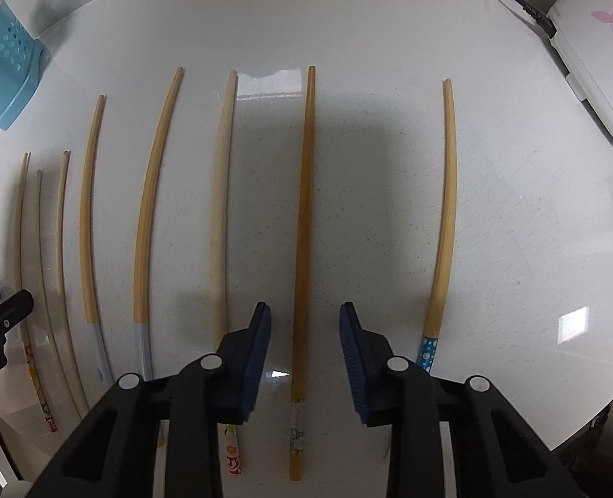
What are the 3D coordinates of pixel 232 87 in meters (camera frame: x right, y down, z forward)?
(-0.045, -0.099, 0.144)

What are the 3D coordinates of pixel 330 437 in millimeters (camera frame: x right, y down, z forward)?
(13, 101, 122)

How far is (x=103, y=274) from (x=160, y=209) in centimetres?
5.5

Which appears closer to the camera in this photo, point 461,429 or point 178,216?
point 461,429

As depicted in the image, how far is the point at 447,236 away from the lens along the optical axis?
0.134 m

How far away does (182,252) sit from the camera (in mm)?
133

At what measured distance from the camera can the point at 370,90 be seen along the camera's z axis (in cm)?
14.5

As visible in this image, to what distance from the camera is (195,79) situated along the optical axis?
5.72 inches

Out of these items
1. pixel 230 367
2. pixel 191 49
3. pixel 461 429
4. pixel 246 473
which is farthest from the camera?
pixel 191 49

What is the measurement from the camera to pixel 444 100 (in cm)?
14.6

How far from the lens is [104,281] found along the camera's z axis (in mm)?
130

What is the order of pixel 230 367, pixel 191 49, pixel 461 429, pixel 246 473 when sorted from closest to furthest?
pixel 461 429, pixel 230 367, pixel 246 473, pixel 191 49

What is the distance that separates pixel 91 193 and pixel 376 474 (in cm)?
24.7

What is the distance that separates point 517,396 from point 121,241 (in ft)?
0.881

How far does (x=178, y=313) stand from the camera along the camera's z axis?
0.129 meters

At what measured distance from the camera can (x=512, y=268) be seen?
0.440ft

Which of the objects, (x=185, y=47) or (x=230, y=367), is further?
(x=185, y=47)

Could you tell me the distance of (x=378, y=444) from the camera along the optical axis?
12.2cm

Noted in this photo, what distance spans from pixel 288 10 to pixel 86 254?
0.741ft

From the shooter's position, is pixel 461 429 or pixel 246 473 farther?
pixel 246 473

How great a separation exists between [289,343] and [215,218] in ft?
0.238

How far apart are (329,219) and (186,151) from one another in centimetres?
8.9

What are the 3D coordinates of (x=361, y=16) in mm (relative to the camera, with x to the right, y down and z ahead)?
(43, -181, 155)
